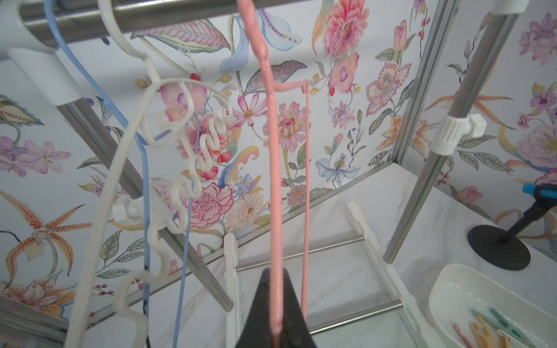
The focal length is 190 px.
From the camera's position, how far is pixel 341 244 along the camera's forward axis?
21.52 inches

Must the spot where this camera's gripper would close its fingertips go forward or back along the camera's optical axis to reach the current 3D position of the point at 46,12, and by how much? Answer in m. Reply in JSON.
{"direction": "forward", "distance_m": 0.021}

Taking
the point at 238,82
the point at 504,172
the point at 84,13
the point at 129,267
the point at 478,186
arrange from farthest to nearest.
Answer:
the point at 478,186
the point at 504,172
the point at 129,267
the point at 238,82
the point at 84,13

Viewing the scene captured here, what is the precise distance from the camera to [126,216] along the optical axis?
21.5cm

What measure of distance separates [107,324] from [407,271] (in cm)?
77.4

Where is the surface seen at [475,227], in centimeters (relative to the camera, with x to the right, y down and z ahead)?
(56.1, 15.2, 54.8)

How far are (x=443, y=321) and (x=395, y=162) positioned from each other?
0.540m

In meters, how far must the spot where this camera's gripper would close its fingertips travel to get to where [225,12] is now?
0.168

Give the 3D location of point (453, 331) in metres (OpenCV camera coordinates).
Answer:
(0.368, 0.315, 0.404)

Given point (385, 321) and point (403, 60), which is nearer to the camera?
point (385, 321)

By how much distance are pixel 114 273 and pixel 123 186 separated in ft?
1.510

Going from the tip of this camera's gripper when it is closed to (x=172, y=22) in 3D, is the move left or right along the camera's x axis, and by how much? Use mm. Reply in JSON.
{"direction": "left", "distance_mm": 73}

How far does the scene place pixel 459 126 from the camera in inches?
9.70

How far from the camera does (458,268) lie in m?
0.437

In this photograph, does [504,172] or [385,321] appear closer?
[385,321]

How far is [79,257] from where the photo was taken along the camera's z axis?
1.441ft

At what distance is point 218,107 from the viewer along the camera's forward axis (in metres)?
0.417

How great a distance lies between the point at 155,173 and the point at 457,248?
0.784 metres

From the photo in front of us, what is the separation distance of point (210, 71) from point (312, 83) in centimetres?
24.9

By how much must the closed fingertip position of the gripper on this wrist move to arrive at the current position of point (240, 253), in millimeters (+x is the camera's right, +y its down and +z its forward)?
(-106, 185, 492)

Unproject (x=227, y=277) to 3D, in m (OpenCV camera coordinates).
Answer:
(-0.123, 0.257, 0.497)

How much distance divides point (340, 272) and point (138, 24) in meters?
0.580

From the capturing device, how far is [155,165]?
0.419 meters

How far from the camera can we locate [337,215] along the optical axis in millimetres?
644

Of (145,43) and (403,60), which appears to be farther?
(403,60)

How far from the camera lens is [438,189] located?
673 millimetres

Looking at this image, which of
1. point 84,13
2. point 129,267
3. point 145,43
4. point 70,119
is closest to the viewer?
point 84,13
